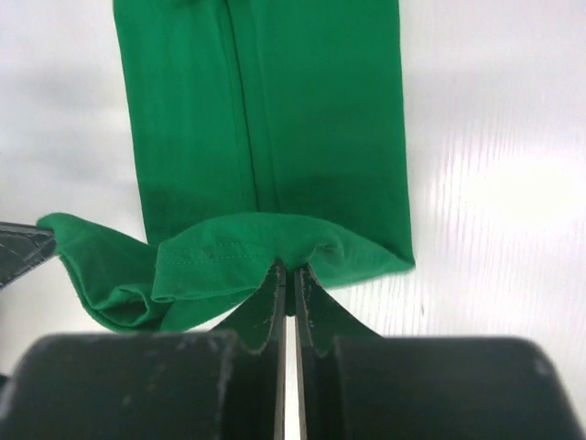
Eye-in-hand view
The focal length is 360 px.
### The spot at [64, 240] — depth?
21.2 cm.

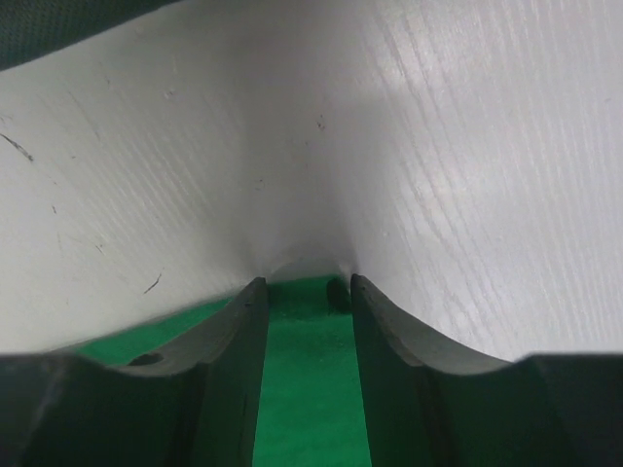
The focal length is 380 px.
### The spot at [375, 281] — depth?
15.5 cm.

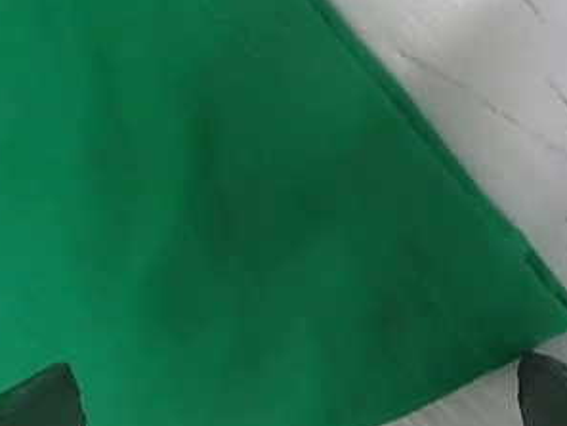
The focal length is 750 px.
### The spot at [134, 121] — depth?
16.1 cm.

